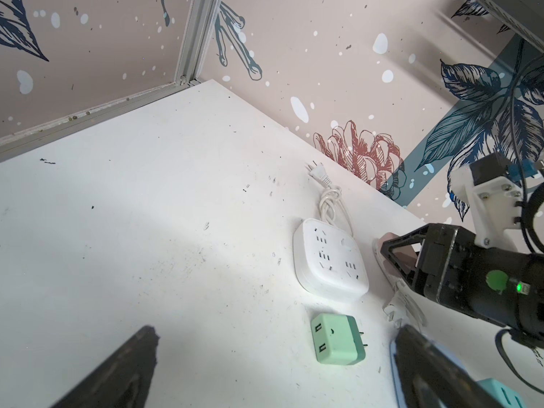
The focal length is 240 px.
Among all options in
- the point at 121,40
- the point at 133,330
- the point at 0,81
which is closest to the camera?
the point at 133,330

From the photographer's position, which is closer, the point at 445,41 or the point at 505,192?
the point at 505,192

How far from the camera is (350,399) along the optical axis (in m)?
0.242

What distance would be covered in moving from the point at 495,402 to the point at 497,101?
64.3cm

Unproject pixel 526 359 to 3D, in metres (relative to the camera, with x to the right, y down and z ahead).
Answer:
(0.453, 0.258, 0.437)

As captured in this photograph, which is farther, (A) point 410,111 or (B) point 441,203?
(B) point 441,203

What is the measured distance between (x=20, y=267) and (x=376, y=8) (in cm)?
62.0

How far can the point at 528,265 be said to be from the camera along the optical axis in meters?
0.181

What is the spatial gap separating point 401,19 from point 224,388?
0.610 metres

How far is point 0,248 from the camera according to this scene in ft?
0.619

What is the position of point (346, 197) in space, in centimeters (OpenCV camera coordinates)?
(15.5, -1.3, 50.8)

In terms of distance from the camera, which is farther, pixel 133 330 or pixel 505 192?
pixel 505 192

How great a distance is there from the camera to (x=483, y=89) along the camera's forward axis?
488mm

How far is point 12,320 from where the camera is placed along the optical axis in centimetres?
16.8

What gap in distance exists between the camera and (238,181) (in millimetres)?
376

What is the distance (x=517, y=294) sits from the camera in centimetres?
17.9

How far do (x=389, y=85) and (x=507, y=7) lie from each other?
21.6 cm

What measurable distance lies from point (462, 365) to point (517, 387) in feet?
0.375

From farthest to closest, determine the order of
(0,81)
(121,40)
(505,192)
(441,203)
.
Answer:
(441,203) > (121,40) > (0,81) > (505,192)

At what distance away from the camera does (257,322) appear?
0.247 m

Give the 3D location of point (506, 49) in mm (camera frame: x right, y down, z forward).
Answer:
(443, -274, 448)

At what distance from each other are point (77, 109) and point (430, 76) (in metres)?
0.648

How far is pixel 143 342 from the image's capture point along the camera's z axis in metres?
0.088
